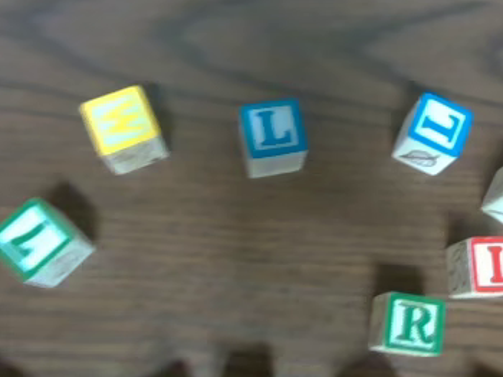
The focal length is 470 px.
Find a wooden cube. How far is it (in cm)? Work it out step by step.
Pixel: (118, 115)
Opposite edges: (110, 94), (137, 167)
Apparent span = sqrt((137 - 110)^2 + (167 - 94)^2) = 78 px
Actual span: about 3.9 cm
Depth = focal length * actual span / apparent span = 470 * 3.9 / 78 = 23.5 cm
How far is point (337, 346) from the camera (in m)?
0.256
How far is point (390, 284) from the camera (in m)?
0.266
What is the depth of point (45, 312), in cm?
24.1
